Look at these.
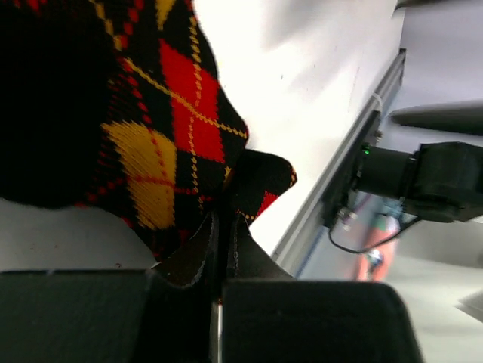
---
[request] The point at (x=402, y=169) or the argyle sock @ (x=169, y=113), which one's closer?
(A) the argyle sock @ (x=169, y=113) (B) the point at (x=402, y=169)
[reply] A
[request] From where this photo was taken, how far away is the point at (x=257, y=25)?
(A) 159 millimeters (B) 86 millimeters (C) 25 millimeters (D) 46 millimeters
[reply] A
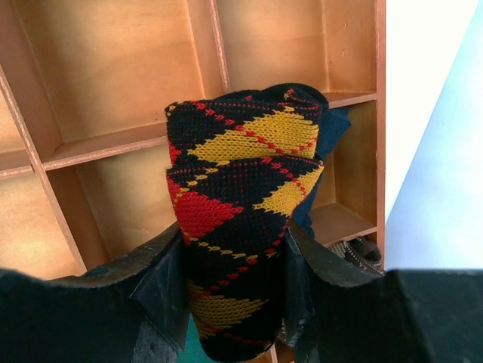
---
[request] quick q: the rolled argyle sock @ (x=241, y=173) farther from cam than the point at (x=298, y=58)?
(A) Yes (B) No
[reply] B
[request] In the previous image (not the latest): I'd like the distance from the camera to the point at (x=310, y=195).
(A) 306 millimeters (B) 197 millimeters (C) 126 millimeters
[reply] A
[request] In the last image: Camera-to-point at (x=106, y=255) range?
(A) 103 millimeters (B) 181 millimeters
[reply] B
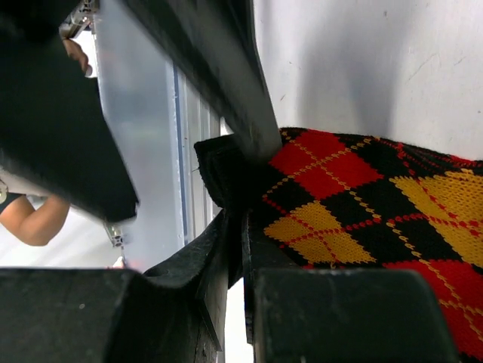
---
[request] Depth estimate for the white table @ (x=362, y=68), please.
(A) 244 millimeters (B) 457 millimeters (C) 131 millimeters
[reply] C
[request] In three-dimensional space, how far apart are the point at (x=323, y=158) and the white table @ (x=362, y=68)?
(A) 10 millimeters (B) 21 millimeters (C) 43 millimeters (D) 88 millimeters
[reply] C
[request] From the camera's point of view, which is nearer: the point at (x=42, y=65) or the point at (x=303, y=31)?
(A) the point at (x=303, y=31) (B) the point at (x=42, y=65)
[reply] B
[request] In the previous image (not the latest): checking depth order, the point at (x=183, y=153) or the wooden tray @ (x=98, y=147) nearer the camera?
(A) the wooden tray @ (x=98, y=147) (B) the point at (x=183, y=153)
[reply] B
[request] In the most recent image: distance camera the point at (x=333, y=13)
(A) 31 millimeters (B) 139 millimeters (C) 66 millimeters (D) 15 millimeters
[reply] B
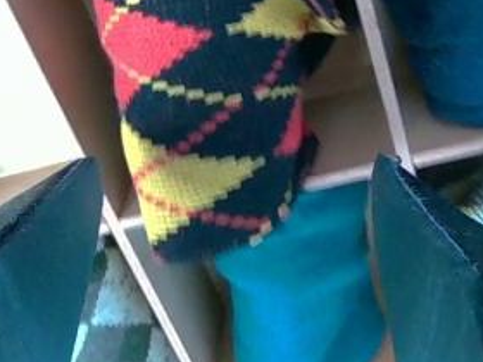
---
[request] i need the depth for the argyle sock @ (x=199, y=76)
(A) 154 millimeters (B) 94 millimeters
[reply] A
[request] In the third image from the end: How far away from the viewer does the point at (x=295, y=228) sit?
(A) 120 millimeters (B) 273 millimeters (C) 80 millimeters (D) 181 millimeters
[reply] A
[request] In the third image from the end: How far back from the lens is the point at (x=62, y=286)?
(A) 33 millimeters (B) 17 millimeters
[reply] A
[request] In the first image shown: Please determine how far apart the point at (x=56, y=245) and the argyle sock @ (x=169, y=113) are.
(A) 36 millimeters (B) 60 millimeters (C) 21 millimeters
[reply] B
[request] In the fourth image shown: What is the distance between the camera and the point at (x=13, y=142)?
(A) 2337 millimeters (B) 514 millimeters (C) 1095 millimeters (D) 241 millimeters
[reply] D
